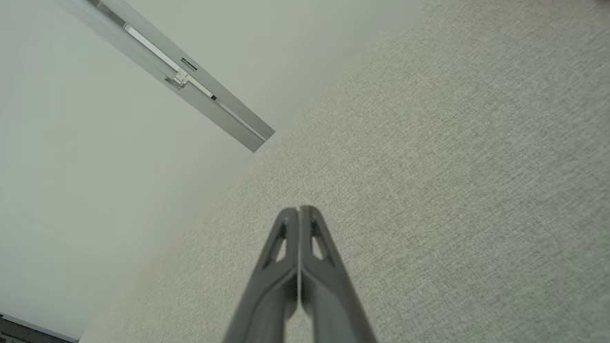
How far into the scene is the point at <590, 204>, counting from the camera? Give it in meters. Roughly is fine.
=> The depth is 0.15 meters.
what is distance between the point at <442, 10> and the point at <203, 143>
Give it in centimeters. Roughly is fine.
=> About 60 centimeters apart.
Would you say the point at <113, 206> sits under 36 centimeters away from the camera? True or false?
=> False.
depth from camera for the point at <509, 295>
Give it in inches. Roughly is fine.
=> 6 inches from the camera.
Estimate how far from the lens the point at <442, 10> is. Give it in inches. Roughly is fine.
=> Roughly 13 inches.
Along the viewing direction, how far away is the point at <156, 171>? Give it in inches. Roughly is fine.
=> It's about 32 inches away.
